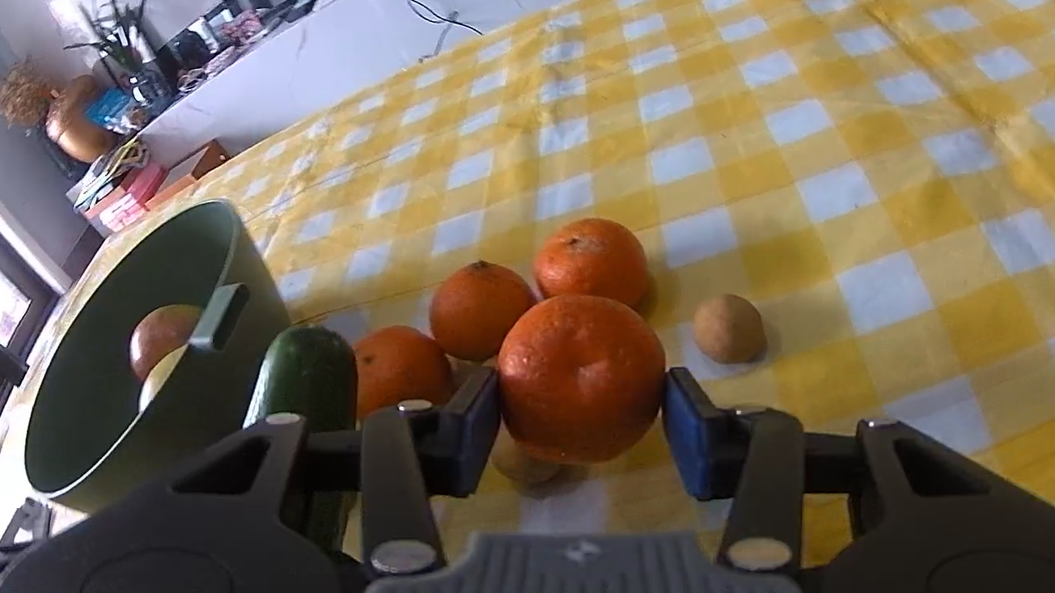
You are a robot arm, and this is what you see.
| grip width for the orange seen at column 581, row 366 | 3.6 cm |
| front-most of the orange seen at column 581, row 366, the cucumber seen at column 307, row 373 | The orange |
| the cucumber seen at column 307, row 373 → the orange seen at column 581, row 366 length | 8.1 cm |
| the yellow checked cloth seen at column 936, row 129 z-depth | 24.3 cm |
